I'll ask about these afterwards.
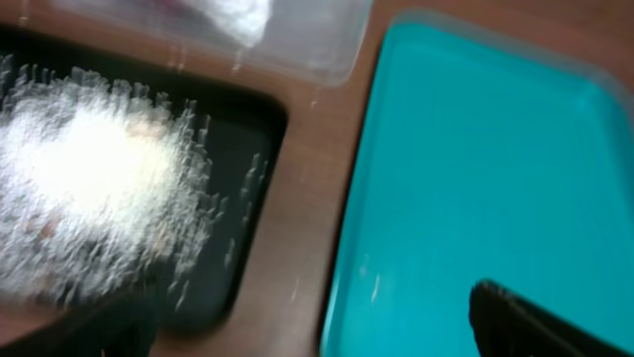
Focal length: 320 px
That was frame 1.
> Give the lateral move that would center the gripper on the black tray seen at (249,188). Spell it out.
Left: fifty-six millimetres
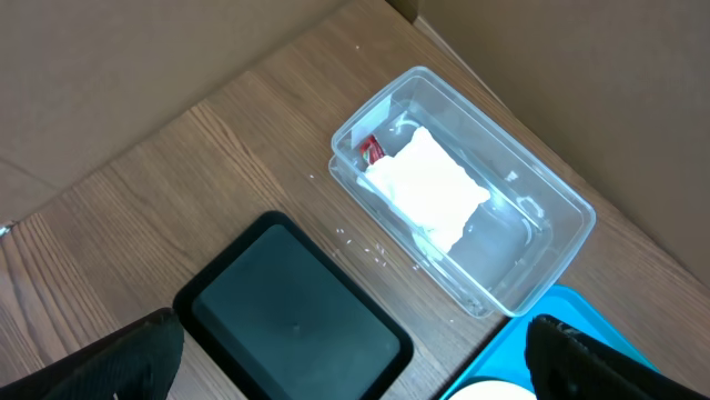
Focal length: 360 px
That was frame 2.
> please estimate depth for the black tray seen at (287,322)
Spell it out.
Four hundred eighty-three millimetres
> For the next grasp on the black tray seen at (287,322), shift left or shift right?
Left
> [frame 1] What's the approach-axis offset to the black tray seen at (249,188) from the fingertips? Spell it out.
One hundred sixty millimetres
